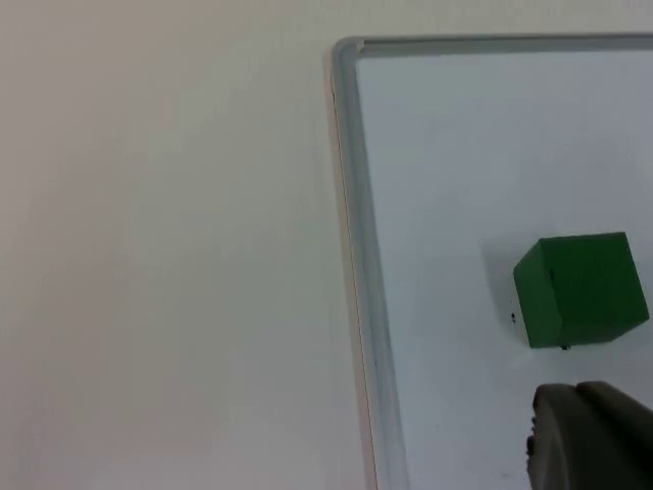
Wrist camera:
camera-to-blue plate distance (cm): blue plate not visible
green cube pixel: (581, 290)
the surface at (39, 214) depth estimate (cm): 38.8
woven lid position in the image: not visible
